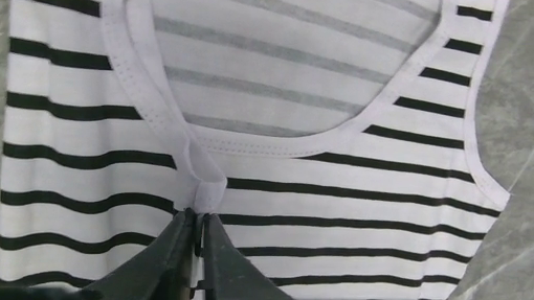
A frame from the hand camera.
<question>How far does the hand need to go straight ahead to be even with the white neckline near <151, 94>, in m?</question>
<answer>0.052 meters.</answer>
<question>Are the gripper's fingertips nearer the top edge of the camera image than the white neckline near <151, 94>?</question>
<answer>No.</answer>
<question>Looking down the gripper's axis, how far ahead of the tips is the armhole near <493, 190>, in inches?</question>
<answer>3.5 inches.</answer>
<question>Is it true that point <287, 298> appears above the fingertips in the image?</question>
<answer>No.</answer>
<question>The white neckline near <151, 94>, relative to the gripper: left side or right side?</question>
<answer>Left.</answer>
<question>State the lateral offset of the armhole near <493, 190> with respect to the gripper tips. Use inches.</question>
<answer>Right 7.7 inches.</answer>
